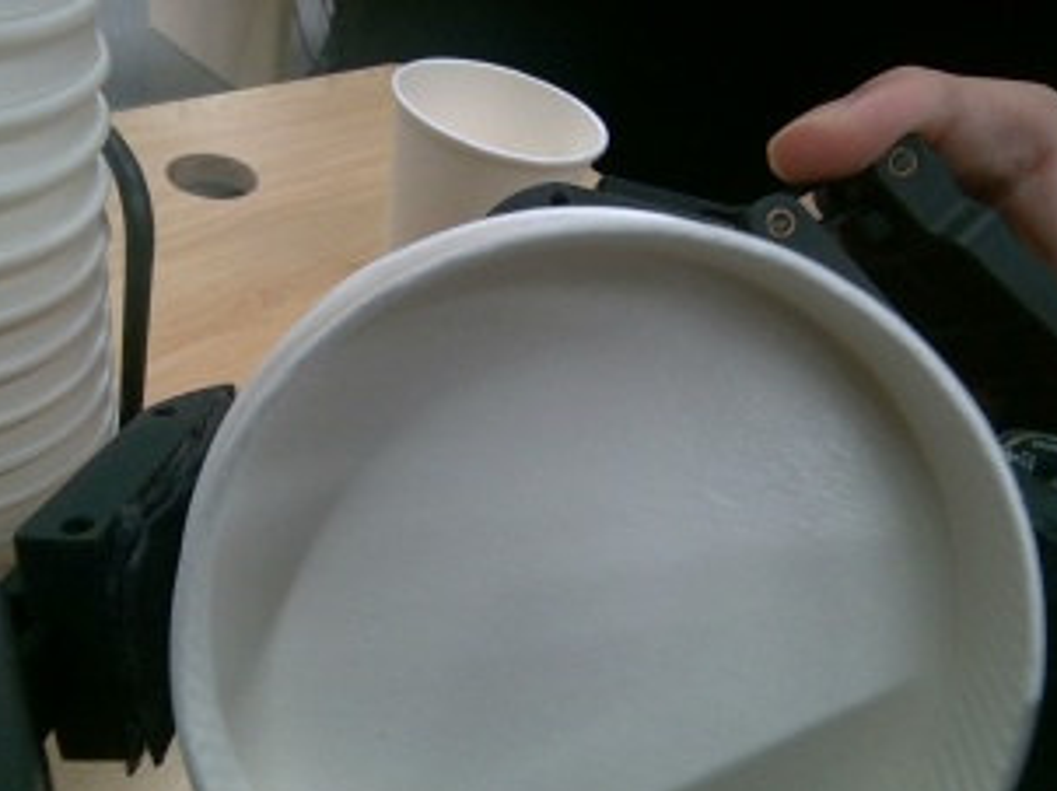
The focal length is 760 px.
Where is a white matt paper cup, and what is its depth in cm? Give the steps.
Location: (614, 579)
Endpoints: (190, 523), (1027, 523)
Span in pixels = 1027 - 190 = 837 px
Actual span ≈ 8.0 cm
Depth = focal length * actual span / span in pixels = 760 * 8.0 / 837 = 7.3 cm
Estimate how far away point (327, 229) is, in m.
0.413
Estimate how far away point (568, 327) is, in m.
0.076
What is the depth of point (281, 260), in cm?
38.3
